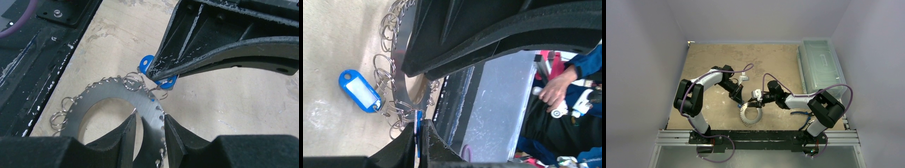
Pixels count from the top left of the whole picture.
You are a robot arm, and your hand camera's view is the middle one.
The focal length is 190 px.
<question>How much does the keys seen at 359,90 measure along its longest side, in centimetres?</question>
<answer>about 5.2 cm</answer>
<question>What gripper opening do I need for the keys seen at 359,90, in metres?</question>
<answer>about 0.021 m</answer>
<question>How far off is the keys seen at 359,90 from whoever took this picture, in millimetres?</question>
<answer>about 180 mm</answer>
